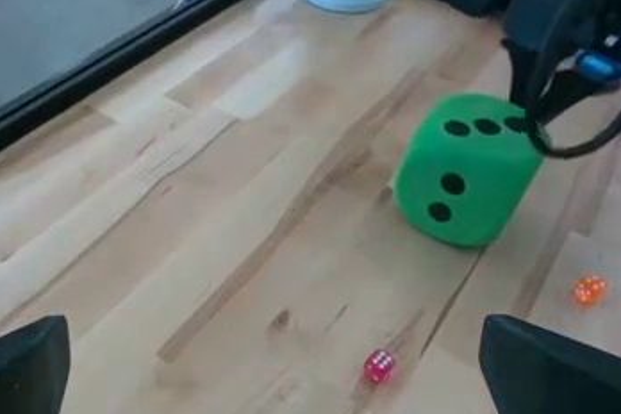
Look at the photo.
the green die at pixel [473, 161] from gripper fingertips (cm) = 29.9
sensor-to-orange die at pixel [591, 284] distance (cm) = 37.9
the orange die at pixel [591, 284] horizontal side vs hand = right
